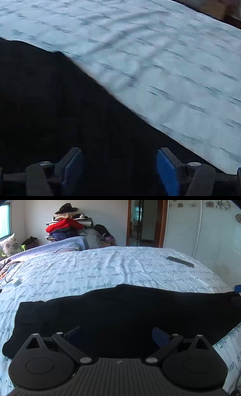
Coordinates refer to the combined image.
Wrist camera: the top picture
Question: Farther one, the pants near (x=21, y=97) or the spot at (x=29, y=139)?
Answer: The pants near (x=21, y=97)

Question: Along the viewing direction, how far away is the spot at (x=161, y=25)? Round it.
Answer: 0.58m

Question: I'm trying to figure out if the spot at (x=234, y=21) or the spot at (x=31, y=194) is closer to the camera. Which?
Answer: The spot at (x=31, y=194)

Question: What's the range from the camera to the spot at (x=135, y=109)? Round it.
Answer: 0.35m

